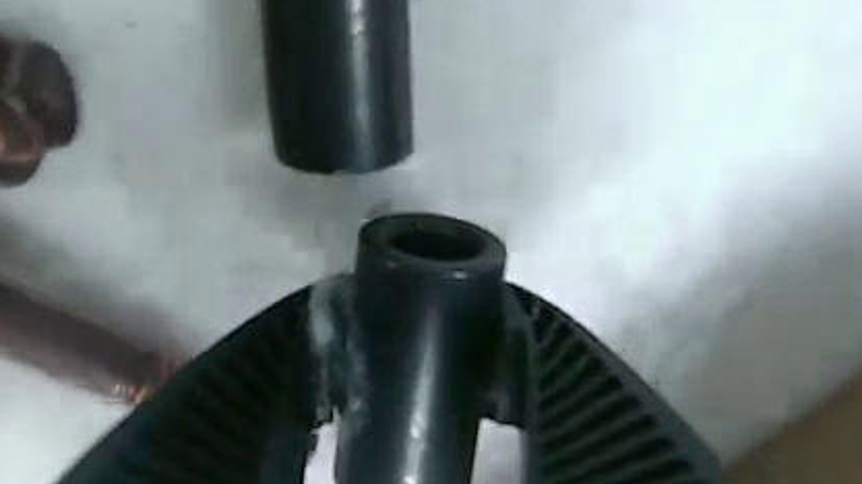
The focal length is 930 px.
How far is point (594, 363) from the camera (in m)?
0.111
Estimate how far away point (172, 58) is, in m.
0.124
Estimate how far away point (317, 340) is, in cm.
11.8
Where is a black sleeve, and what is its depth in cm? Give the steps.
Location: (422, 387)
Opposite edges: (331, 368), (501, 371)
Size in pixels = √((501 − 331)² + (371 − 368)²) = 170 px
Physical size ≈ 2.2 cm
Distance from the camera = focal length × physical size ÷ size in pixels = 930 × 2.2 ÷ 170 = 12.0 cm
